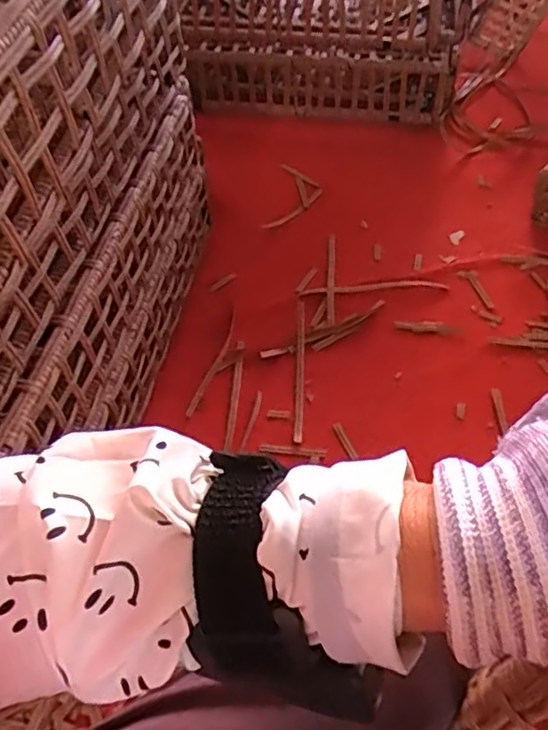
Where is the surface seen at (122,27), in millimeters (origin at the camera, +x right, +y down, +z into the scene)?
(-143, -318, 564)

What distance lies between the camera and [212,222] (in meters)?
1.142

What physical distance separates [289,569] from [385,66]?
4.282ft

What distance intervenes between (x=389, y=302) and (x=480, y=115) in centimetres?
62.7

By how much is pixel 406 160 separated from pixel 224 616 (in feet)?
4.018

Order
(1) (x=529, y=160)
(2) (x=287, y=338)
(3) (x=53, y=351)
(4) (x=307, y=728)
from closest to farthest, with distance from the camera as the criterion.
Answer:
(4) (x=307, y=728), (3) (x=53, y=351), (2) (x=287, y=338), (1) (x=529, y=160)

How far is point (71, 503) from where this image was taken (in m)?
0.188

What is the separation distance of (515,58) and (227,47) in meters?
0.709

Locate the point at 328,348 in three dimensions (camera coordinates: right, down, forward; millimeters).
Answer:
(89, -28, 999)

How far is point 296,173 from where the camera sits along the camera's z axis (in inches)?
49.07

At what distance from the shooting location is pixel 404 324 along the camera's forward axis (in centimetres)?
100.8

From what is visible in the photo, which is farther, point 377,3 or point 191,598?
point 377,3

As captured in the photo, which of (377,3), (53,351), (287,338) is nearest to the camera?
(53,351)

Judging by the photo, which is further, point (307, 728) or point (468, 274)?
point (468, 274)

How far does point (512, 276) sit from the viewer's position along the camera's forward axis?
1058mm

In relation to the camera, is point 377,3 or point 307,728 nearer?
point 307,728

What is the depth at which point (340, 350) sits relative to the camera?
100.2 centimetres

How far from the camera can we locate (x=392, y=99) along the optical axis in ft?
4.181

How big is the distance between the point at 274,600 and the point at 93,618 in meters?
0.051

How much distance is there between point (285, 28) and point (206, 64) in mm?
185

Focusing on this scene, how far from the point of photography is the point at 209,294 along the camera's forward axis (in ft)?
3.483

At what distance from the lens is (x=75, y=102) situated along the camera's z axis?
0.505m

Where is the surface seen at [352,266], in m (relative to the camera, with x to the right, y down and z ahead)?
(0.141, -0.178, 1.088)
